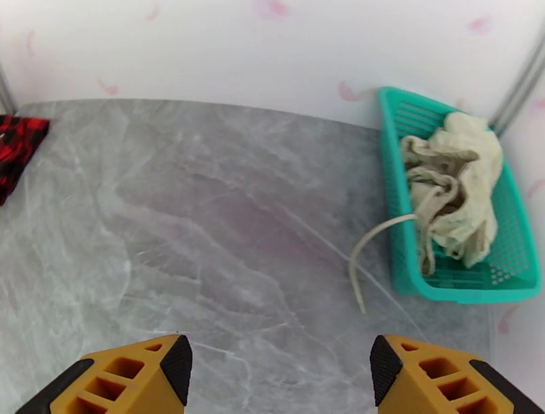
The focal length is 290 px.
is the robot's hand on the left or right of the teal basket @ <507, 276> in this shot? Left.
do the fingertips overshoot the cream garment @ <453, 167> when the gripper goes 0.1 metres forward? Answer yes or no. No.
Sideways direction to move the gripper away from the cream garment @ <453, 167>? Left.
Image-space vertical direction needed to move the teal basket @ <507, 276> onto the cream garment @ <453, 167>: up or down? Up.
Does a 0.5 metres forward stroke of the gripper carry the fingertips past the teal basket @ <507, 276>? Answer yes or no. Yes.
